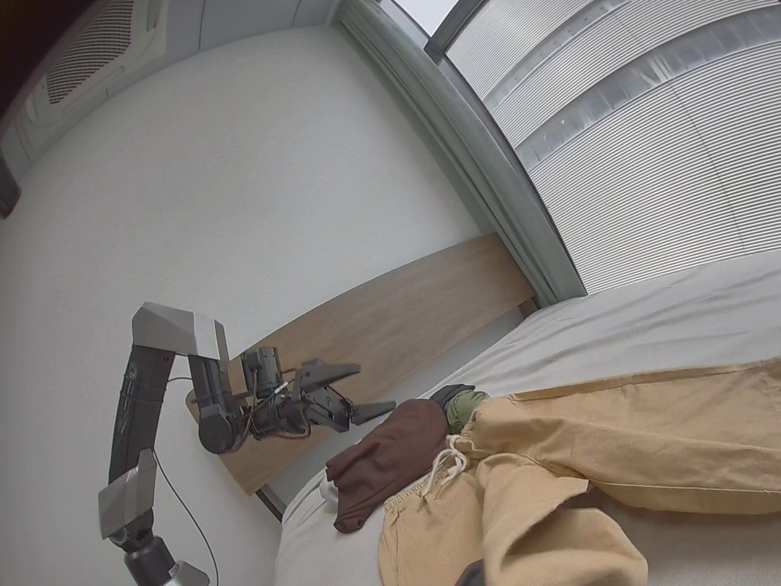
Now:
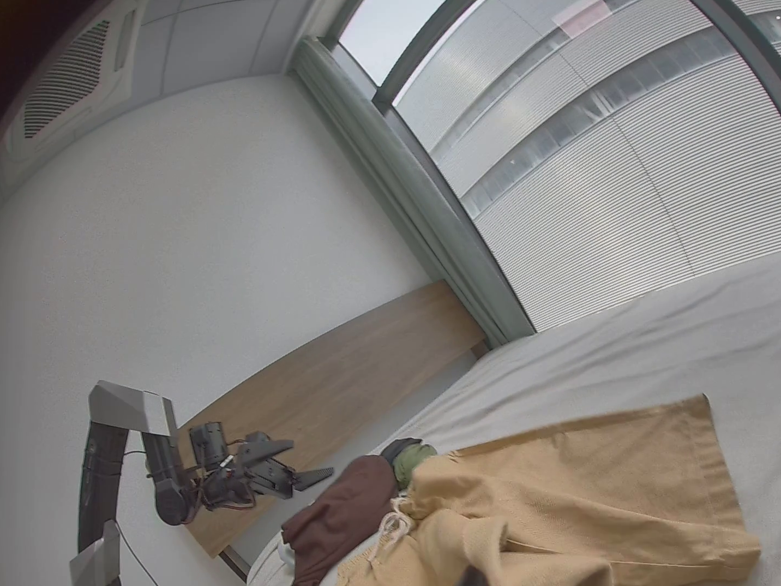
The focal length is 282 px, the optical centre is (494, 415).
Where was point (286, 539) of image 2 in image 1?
[330, 477]
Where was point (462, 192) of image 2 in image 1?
[515, 146]
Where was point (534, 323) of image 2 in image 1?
[586, 285]
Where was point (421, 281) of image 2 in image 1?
[472, 233]
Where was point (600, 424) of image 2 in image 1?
[675, 377]
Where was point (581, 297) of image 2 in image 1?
[637, 262]
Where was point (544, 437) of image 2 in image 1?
[612, 388]
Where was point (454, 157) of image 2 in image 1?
[504, 111]
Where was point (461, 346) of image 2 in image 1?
[509, 302]
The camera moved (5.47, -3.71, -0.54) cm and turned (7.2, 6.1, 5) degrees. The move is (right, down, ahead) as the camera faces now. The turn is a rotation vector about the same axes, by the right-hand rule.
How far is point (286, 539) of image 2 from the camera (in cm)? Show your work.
In image 1: (330, 477)
Lens distortion: too large to triangulate
Depth ≈ 48.3 cm
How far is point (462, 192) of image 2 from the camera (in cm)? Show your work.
In image 1: (515, 146)
Lens distortion: too large to triangulate
Depth ≈ 118.2 cm
